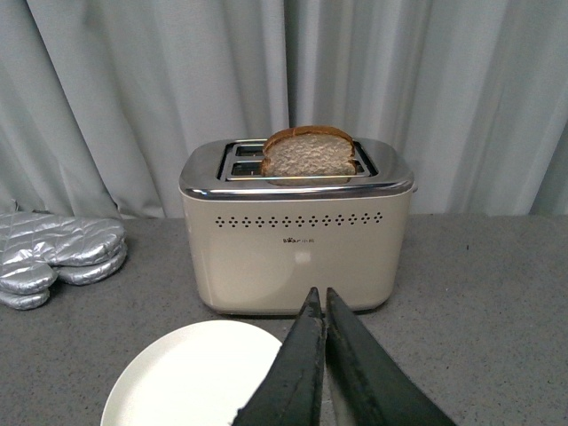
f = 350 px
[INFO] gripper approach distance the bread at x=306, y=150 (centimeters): 28.4
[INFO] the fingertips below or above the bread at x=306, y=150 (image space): below
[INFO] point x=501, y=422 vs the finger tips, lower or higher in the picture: lower
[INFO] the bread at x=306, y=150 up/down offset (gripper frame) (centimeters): 5.7 down
